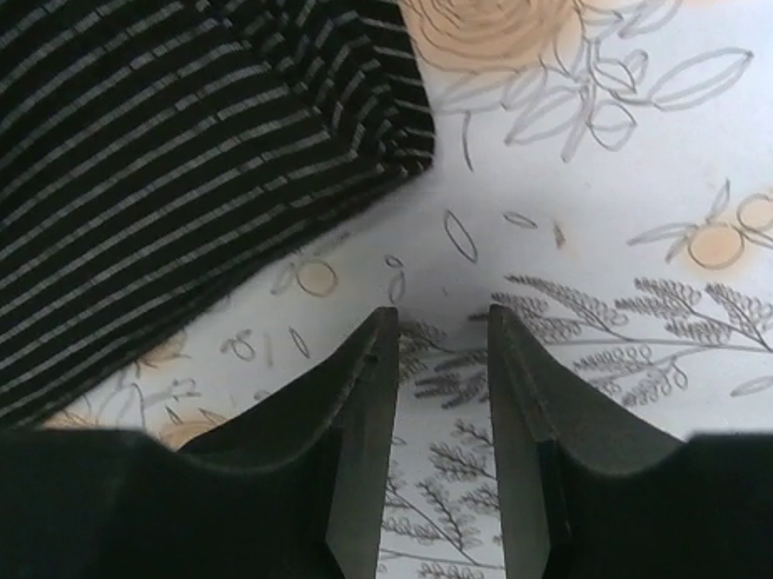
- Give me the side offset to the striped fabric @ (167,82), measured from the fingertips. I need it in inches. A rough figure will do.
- Left: 2 in.
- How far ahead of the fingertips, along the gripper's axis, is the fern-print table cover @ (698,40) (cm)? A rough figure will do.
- 3 cm.
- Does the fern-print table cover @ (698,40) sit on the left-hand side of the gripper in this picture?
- No.
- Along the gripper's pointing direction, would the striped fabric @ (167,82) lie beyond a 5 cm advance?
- No.
